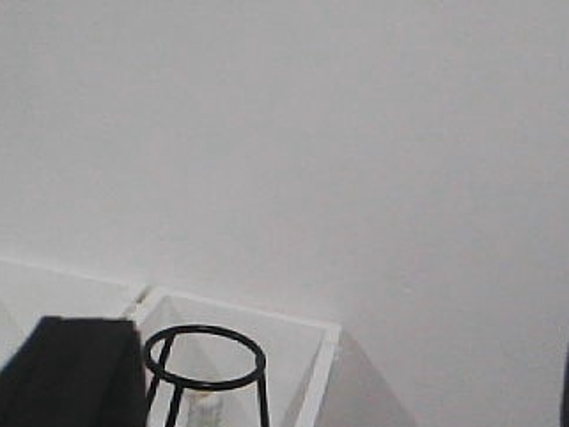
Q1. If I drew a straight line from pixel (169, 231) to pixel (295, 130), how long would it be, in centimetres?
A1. 13.2 centimetres

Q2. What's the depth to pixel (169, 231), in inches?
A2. 28.1 inches

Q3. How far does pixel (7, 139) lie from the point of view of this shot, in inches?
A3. 28.1 inches

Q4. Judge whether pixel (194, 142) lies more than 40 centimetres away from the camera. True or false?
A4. True

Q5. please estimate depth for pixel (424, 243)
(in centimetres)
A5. 67.9 centimetres

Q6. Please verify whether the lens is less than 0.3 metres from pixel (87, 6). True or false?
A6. False

